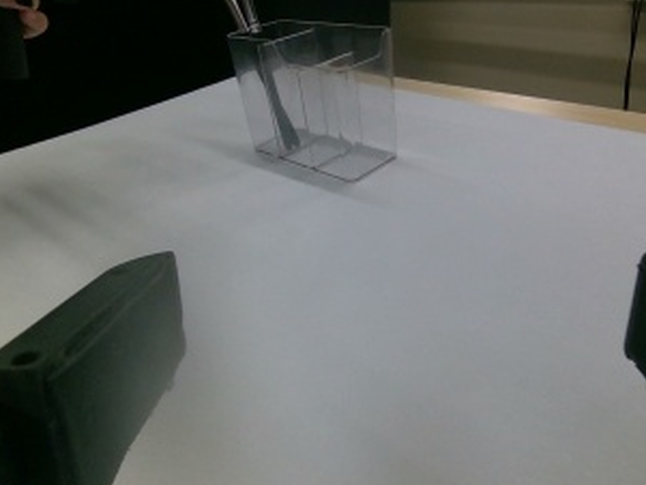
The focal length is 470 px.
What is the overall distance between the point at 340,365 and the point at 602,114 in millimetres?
407

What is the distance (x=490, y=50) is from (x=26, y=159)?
4.491 feet

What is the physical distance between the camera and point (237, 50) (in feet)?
1.229

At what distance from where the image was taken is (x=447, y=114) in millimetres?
441

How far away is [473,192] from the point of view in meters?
0.320

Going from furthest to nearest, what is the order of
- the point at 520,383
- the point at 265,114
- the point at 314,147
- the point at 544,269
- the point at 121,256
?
1. the point at 265,114
2. the point at 314,147
3. the point at 121,256
4. the point at 544,269
5. the point at 520,383

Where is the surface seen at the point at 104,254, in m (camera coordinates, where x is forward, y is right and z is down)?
(0.324, -0.145, 0.008)

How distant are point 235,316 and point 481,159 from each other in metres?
0.227

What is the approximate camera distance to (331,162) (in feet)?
1.180

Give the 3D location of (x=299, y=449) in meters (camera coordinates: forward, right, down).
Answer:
(0.183, -0.009, 0.080)

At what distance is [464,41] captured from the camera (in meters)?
1.482

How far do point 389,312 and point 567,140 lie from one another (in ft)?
0.794

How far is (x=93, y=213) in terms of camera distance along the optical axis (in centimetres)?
37.5

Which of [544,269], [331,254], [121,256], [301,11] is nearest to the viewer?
[544,269]

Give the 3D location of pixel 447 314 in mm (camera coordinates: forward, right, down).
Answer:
(229, 62, 36)

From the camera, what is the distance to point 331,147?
0.349 m

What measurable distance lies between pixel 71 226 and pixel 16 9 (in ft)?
0.518

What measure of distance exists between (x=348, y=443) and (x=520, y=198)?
0.205 meters

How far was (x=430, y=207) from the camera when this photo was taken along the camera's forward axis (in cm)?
31.3

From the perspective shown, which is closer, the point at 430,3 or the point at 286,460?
the point at 286,460

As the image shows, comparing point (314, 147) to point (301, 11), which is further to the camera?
point (301, 11)

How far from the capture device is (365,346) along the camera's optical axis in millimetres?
220

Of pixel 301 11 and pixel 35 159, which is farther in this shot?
pixel 301 11
